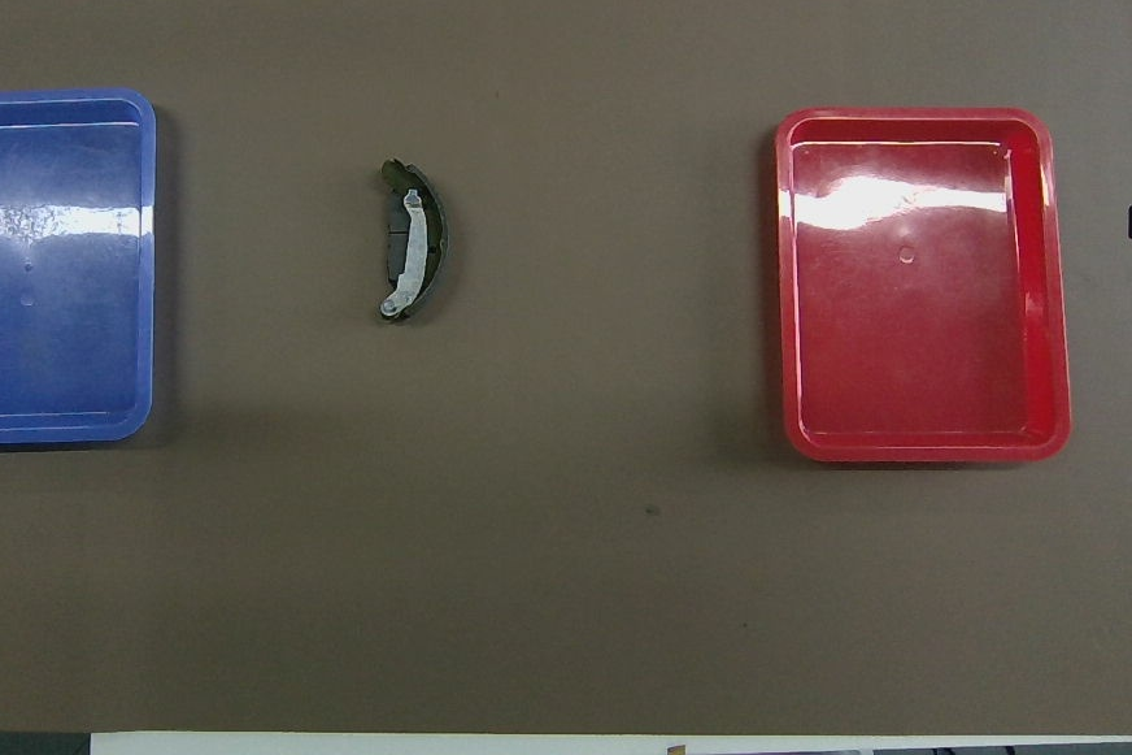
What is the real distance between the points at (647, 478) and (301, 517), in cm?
32.8
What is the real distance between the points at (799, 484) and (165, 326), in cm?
61.9
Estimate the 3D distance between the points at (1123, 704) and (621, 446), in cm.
51.0
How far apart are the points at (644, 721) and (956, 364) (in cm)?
44.3
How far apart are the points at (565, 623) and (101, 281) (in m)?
0.542
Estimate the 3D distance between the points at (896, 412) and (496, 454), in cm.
38.0
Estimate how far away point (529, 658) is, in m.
0.818
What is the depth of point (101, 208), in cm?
86.6
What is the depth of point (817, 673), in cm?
81.5
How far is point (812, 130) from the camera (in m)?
0.855
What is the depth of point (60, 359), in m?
0.845
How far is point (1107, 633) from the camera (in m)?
0.815
